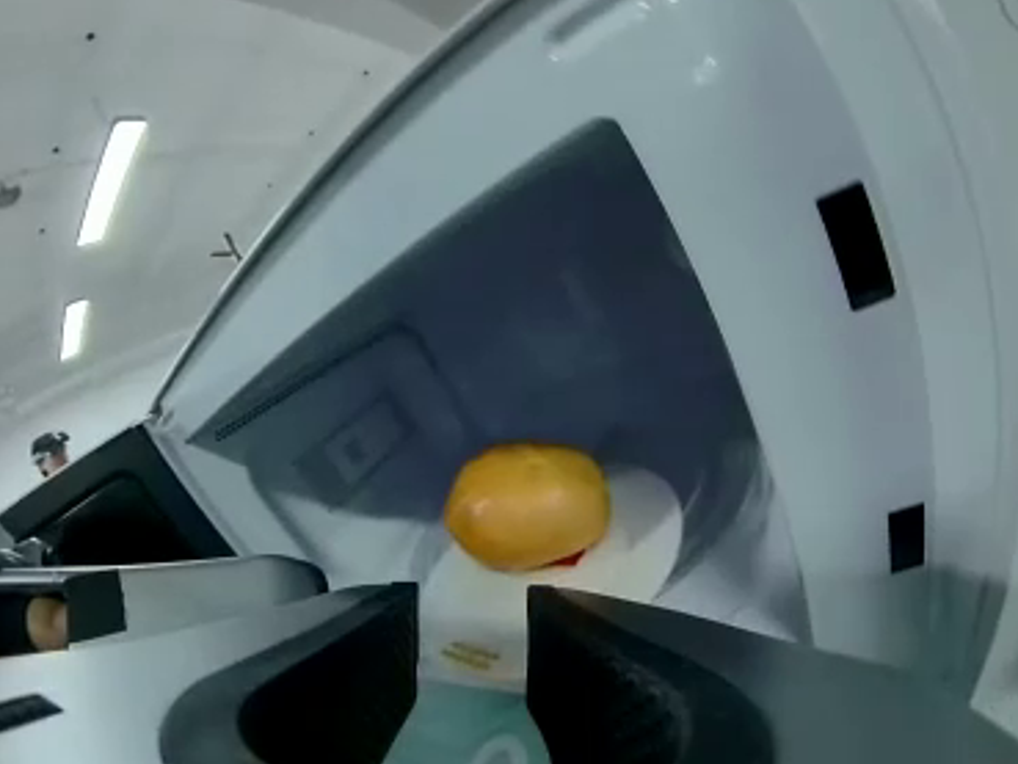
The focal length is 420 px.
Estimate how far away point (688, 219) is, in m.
0.077
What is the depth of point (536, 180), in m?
0.089
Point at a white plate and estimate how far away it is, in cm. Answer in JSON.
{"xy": [622, 566], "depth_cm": 18.1}
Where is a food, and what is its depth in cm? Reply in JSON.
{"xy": [522, 508], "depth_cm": 18.1}
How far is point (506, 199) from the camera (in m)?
0.093
